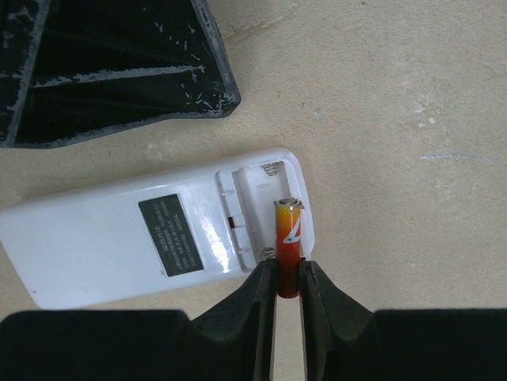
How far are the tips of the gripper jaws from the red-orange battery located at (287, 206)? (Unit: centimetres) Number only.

2.6

